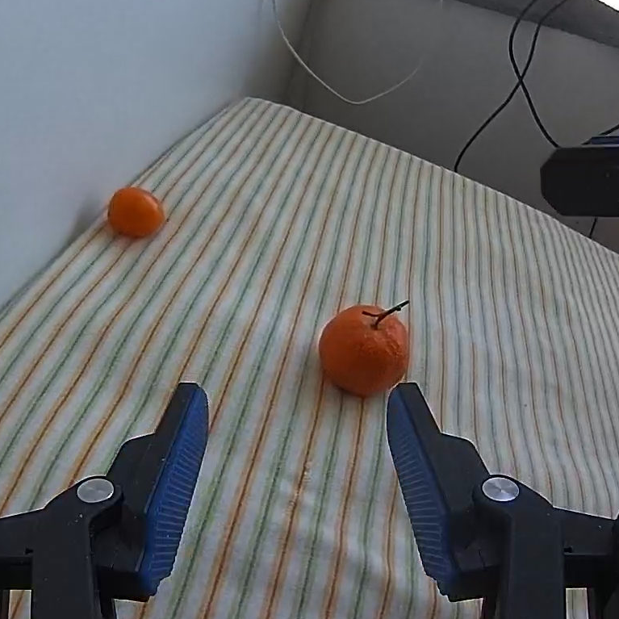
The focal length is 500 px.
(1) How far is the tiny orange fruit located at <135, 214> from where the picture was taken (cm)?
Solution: 23.3 centimetres
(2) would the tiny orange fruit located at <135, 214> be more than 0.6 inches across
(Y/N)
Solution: Y
